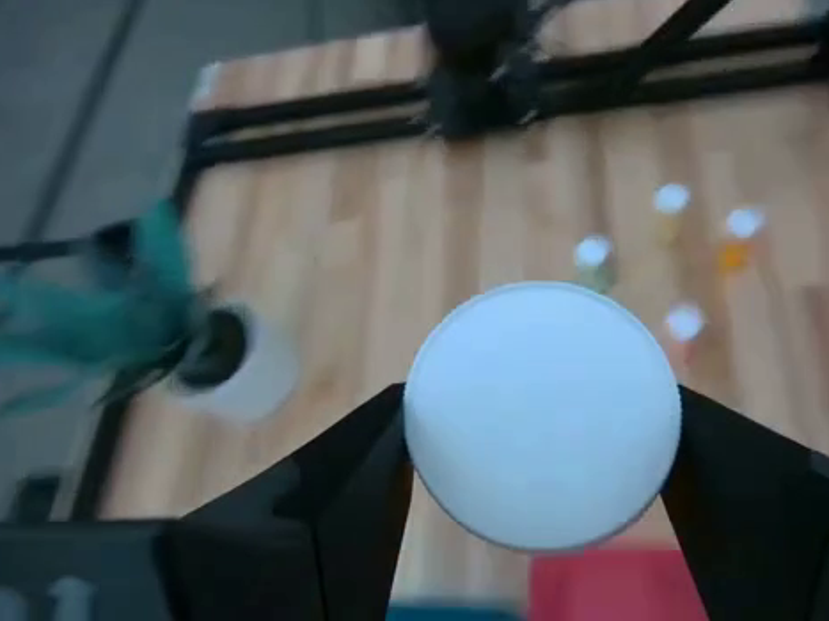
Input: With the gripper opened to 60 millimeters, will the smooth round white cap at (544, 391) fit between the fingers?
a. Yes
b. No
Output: a
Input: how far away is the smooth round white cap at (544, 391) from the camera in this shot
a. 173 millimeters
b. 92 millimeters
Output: b
